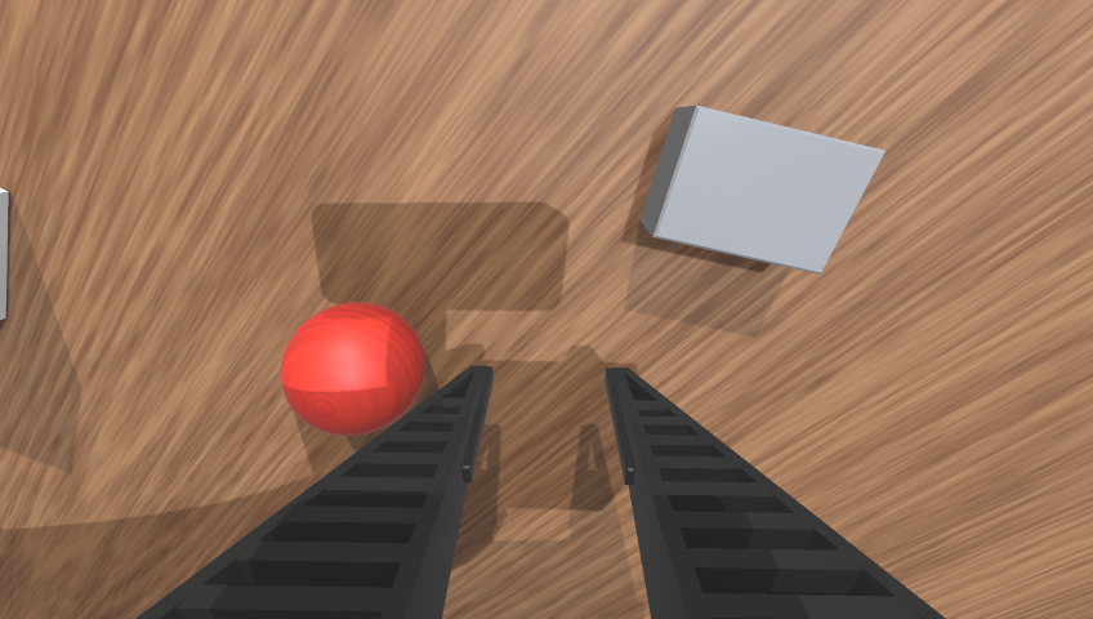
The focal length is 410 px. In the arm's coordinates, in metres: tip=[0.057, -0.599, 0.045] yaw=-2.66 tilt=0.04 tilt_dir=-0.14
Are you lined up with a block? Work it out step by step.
Block: pixel (755, 188)
Where the gripper would land: (552, 322)
Offset right in the image: about 0.049 m
Offset up in the image: about 0.047 m
Image right, in the arm's axes = (cos(yaw), sin(yaw)) = (cos(-2.66), sin(-2.66)) = (-0.886, -0.463)
Image up, in the arm's axes = (-sin(yaw), cos(yaw)) = (0.463, -0.886)
Move = offset right * image right + offset up * image up = 0.049 * (-0.886, -0.463) + 0.047 * (0.463, -0.886) = (-0.022, -0.064) m
Goal = tip + move = (0.057, -0.599) + (-0.022, -0.064) = (0.035, -0.663) m
Length of the move = sqrt((-0.022)^2 + (-0.064)^2) = 0.068 m
Lined up (within 0.02 m)? 0.068 >= 0.02, so no
